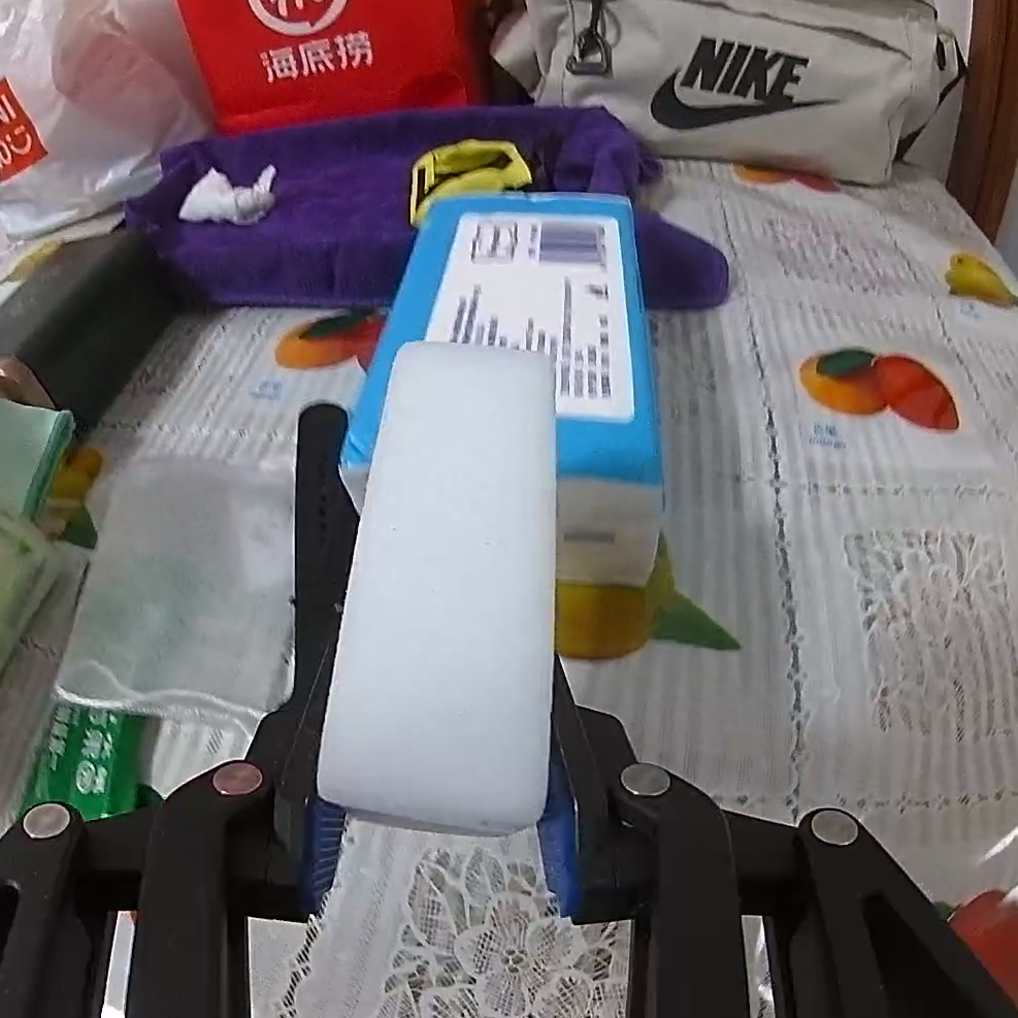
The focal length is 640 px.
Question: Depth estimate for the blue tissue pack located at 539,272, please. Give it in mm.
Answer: It's roughly 211 millimetres from the lens.

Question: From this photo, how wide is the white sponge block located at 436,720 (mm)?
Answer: It's about 29 millimetres across.

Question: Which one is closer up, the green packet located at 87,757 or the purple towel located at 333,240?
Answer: The closer one is the green packet.

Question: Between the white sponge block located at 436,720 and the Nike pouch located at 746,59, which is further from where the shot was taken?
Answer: The Nike pouch lies farther out.

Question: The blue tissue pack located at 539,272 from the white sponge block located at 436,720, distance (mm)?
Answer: 175 millimetres or so.

